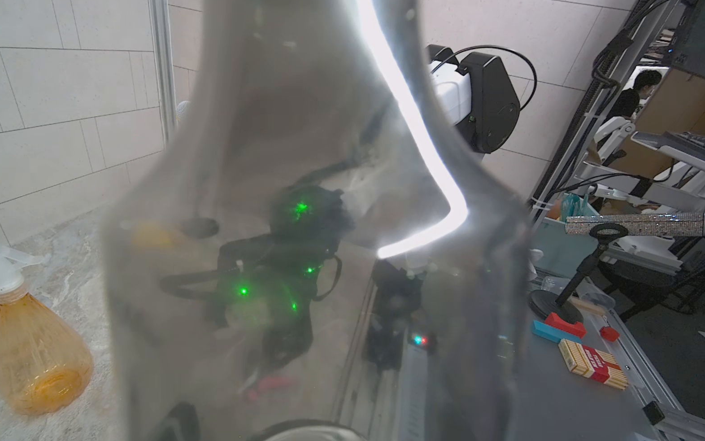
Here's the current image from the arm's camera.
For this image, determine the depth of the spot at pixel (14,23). approx. 481 mm
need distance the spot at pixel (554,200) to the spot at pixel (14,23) approx. 1077 mm
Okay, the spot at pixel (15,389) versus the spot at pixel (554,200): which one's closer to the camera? the spot at pixel (15,389)
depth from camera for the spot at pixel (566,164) approx. 660 mm
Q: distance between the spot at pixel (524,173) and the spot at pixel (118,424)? approx. 854 mm
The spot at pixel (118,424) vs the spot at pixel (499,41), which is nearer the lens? the spot at pixel (118,424)
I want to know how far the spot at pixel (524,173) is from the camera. approx. 733 mm
